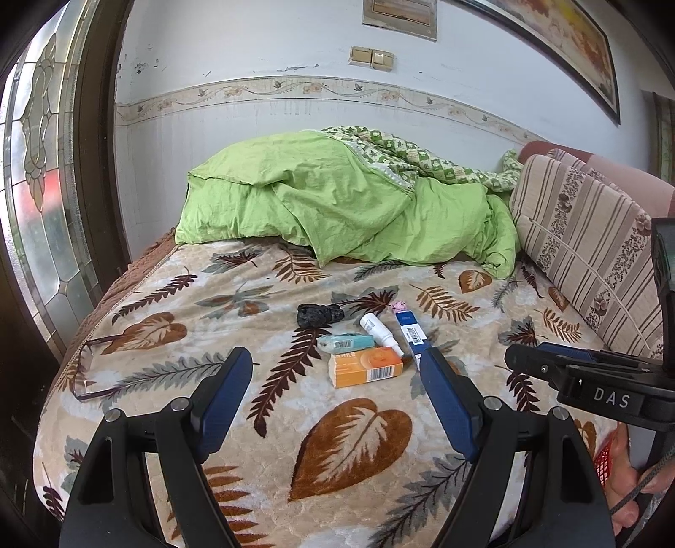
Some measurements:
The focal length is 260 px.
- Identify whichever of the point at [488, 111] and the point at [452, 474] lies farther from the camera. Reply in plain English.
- Between the point at [488, 111] and the point at [452, 474], the one lying at greater depth is the point at [488, 111].
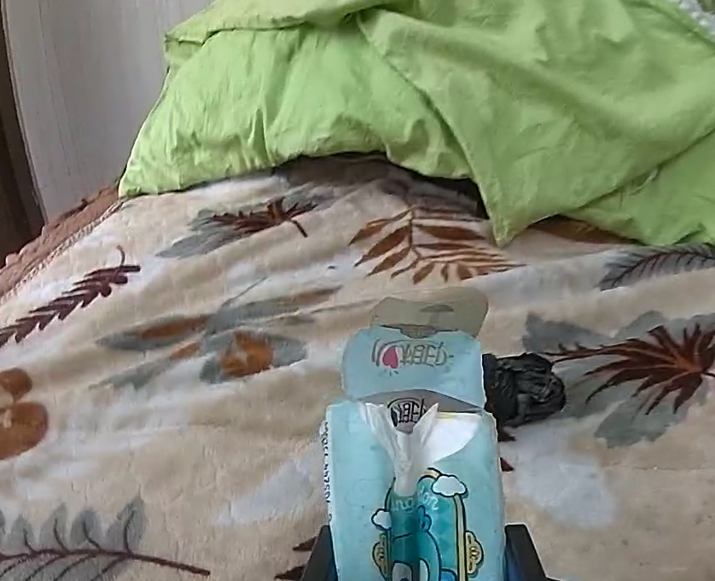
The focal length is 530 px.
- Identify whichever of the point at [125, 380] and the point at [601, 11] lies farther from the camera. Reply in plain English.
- Between the point at [125, 380] and the point at [601, 11], the one lying at greater depth is the point at [601, 11].
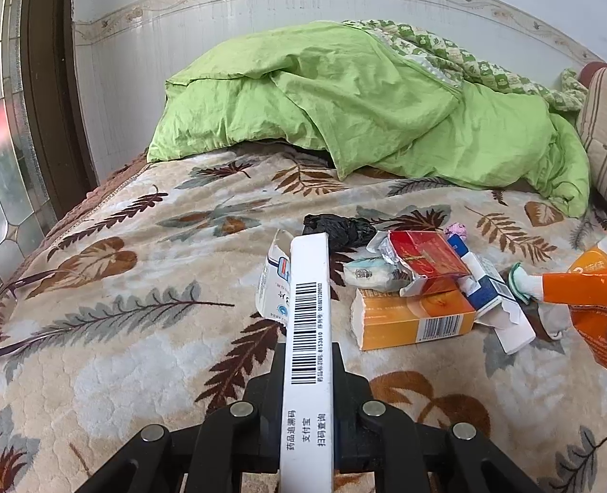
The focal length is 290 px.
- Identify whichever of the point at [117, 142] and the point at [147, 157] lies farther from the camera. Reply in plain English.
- Between the point at [117, 142] and the point at [147, 157], the one lying at greater depth is the point at [117, 142].
